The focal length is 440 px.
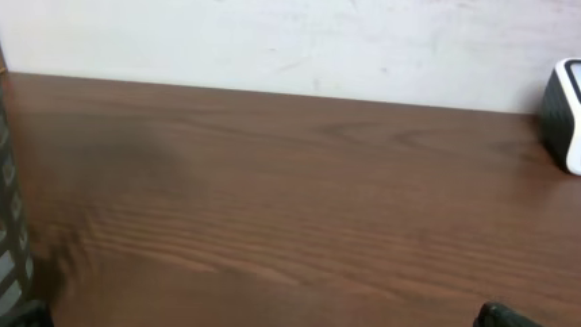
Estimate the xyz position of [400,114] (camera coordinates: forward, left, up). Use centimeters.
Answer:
(58.5, -14.2, 6.4)

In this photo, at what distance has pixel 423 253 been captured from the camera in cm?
36.0

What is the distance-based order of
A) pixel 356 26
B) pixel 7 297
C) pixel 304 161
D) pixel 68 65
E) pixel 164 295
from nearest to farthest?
pixel 7 297
pixel 164 295
pixel 304 161
pixel 356 26
pixel 68 65

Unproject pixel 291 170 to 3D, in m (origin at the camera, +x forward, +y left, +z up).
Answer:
(0.458, 0.000, -0.008)

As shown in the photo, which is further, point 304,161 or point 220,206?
point 304,161

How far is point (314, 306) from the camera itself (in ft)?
1.01

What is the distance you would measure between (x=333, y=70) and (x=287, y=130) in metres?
0.12

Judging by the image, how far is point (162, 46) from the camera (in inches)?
24.14

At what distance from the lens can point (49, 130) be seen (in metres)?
0.52

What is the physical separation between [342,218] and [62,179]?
28.1 cm

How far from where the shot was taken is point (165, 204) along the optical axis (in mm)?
400

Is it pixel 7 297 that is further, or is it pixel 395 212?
pixel 395 212

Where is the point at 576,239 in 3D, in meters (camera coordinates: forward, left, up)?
(0.383, -0.240, -0.065)

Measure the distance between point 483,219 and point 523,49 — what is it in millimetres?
270

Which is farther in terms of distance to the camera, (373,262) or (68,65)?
(68,65)

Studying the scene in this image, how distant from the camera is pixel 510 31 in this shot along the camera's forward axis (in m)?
0.55

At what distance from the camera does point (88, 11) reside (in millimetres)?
598

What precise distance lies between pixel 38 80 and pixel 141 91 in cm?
17.3

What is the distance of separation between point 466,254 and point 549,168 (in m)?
0.19

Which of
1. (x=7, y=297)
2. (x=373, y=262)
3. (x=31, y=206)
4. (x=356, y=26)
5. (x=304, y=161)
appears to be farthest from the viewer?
(x=356, y=26)

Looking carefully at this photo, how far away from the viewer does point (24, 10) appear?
0.61 meters

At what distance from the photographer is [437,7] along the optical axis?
54.5 centimetres

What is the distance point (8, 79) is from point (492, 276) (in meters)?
0.70
